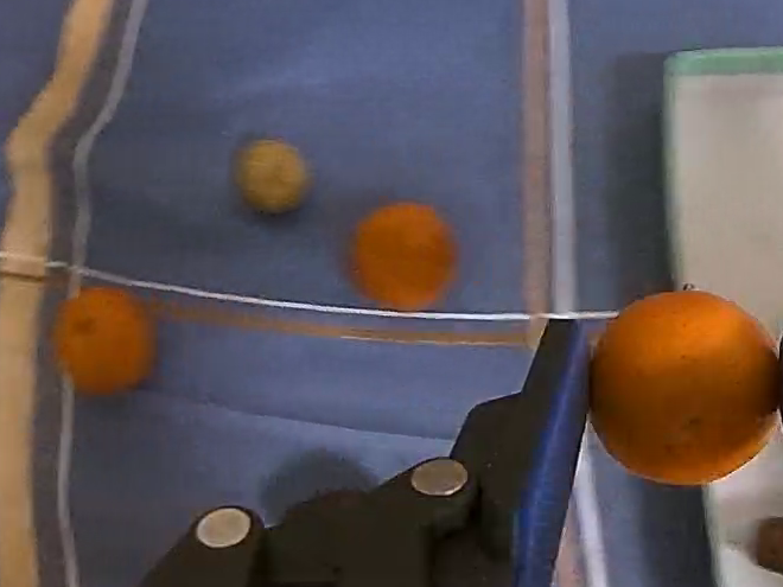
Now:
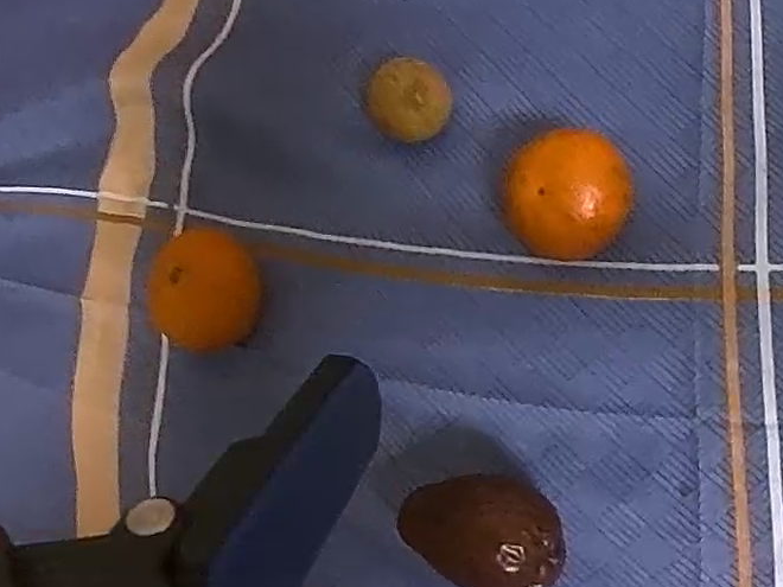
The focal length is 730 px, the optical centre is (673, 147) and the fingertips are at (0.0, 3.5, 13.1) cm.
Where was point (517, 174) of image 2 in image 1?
[364, 242]
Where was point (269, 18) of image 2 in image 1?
[150, 99]
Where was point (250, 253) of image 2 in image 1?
[145, 308]
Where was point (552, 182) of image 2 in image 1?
[392, 248]
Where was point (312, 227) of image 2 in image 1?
[195, 286]
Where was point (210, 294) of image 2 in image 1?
[112, 344]
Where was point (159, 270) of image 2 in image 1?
[62, 324]
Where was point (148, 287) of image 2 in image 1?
[52, 339]
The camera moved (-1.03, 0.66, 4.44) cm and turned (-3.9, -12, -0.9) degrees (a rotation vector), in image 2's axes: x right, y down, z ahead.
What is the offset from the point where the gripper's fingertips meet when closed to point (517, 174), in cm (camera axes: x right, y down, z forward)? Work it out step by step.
In image 1: (364, 242)
Lens distortion: too large to triangulate
Depth by eye ~ 19.3 cm
Right of the camera = (x - centre x) * depth / focal length = (517 - 673) * 19.3 / 730 = -4.1 cm
Down from the camera = (y - centre y) * depth / focal length = (174 - 147) * 19.3 / 730 = 0.7 cm
From the fingertips = (right, down, depth) - fingertips = (-4.1, 0.7, 19.3) - (0.0, 3.5, 13.1) = (-4.1, -2.8, 6.2) cm
Between the fingers? no
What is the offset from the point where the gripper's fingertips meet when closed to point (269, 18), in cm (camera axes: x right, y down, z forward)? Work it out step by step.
In image 1: (150, 99)
Lens distortion: too large to triangulate
Depth by eye ~ 24.5 cm
Right of the camera ~ -15.4 cm
Down from the camera ~ -4.9 cm
From the fingertips = (right, down, depth) - fingertips = (-15.4, -4.9, 24.5) - (0.0, 3.5, 13.1) = (-15.4, -8.4, 11.4) cm
Between the fingers? no
